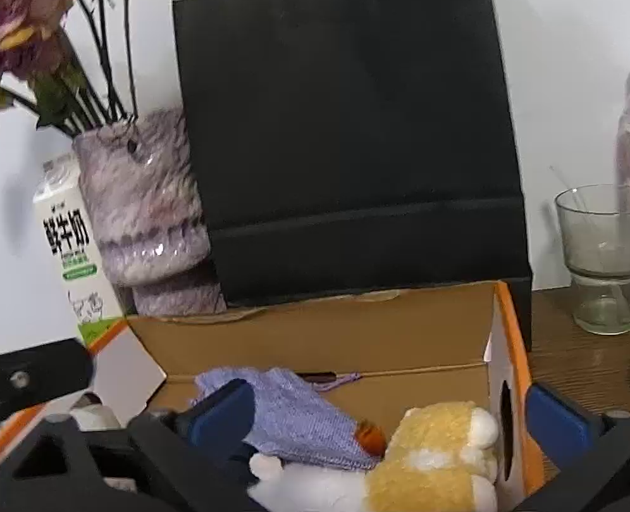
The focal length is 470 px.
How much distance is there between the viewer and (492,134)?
0.962ft

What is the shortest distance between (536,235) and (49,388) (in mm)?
424

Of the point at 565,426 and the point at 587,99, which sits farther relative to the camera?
the point at 587,99

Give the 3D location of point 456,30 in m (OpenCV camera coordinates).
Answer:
(0.089, -0.152, 0.277)

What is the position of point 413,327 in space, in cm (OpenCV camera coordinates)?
(7.2, 5.3, 33.7)

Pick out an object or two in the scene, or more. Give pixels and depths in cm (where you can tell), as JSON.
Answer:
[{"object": "glass", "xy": [606, 254]}, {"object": "yellow-and-white plush toy", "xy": [427, 463], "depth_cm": 18.9}]

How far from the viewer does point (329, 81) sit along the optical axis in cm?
33.1

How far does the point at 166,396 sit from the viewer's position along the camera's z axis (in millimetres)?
403

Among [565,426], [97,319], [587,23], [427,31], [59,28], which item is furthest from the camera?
[97,319]

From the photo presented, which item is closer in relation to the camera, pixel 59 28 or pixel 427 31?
pixel 427 31

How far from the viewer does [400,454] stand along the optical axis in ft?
0.671

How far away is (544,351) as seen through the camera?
13.21 inches

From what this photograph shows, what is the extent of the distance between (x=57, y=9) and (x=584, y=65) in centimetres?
45.5

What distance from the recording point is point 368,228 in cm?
35.6

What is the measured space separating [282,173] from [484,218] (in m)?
0.157

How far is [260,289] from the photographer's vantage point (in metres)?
0.397

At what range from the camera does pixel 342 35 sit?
0.317m

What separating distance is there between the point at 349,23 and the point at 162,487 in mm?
323
